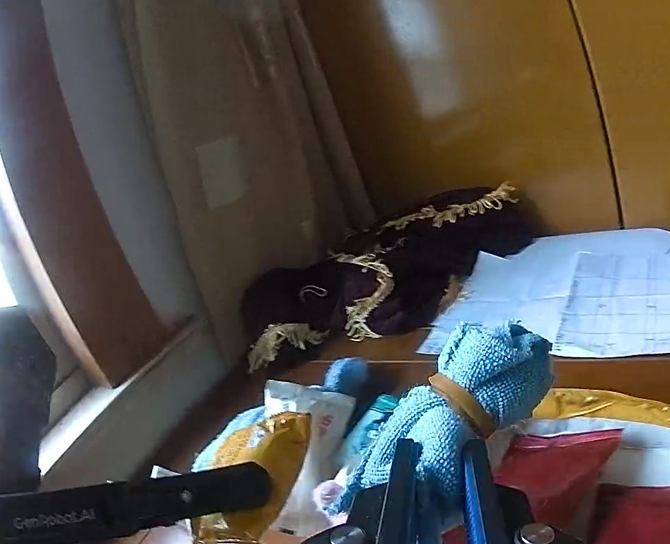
> From the camera, how far is the rolled blue towel at (x=480, y=390) (inches)? Number only.
4.8
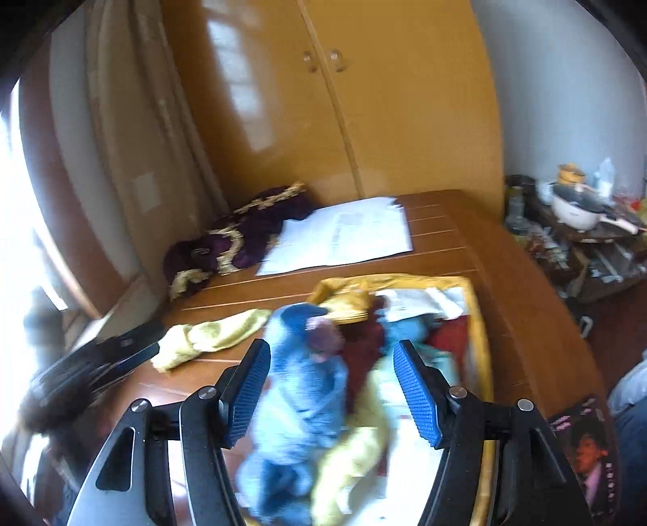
> From the camera, how far is the yellow-rimmed fabric basket at (x=481, y=336) (inches)? Number only.
7.9
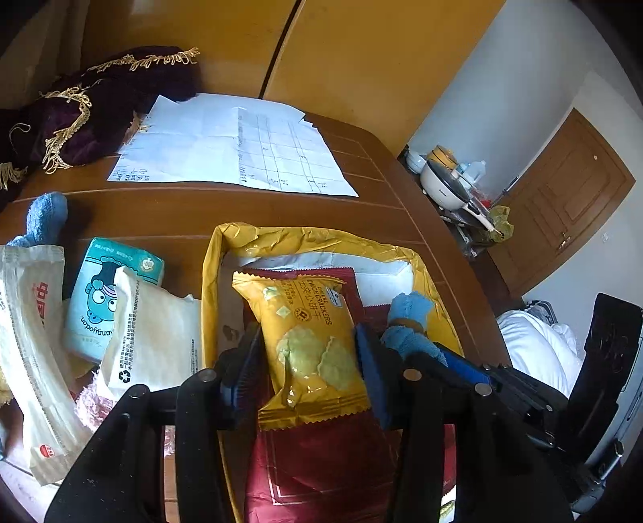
> From the camera, how far is point (x=302, y=320) (inches)? Number only.
4.2
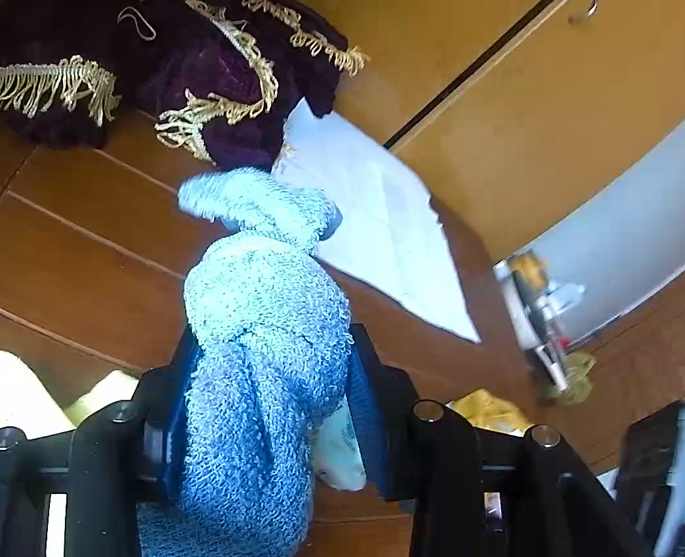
> From the camera, how far is the blue knitted cloth at (x=262, y=312) (inches)? Number only.
4.4
